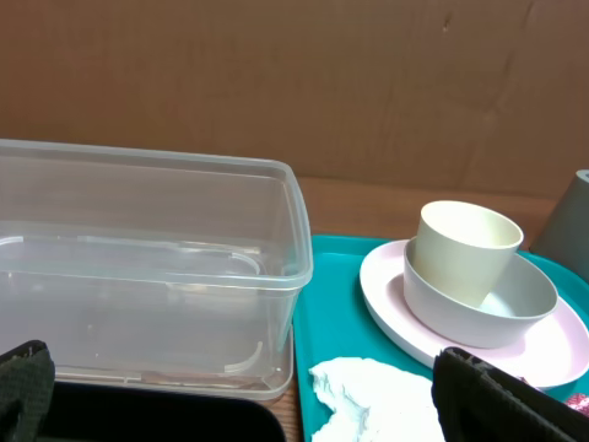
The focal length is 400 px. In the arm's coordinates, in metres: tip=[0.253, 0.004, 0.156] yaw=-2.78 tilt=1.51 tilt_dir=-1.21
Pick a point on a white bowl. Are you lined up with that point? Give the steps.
White bowl: at (520, 301)
Spot straight below the gripper: below the image
Error right in the image ≈ 0.249 m
Error up in the image ≈ 0.198 m
Image right, in the arm's axes = (cos(yaw), sin(yaw)) = (cos(-2.78), sin(-2.78)) = (-0.935, -0.354)
Image up, in the arm's axes = (-sin(yaw), cos(yaw)) = (0.354, -0.935)
Move = error right · image right + error up · image up = 0.249 · (-0.935, -0.354) + 0.198 · (0.354, -0.935) = (-0.163, -0.273) m
New position = tip + move = (0.253, 0.004) + (-0.163, -0.273) = (0.090, -0.269) m
Length of the move = √((-0.163)² + (-0.273)²) = 0.318 m
Lined up (within 0.02 m)? 0.318 ≥ 0.02, so no
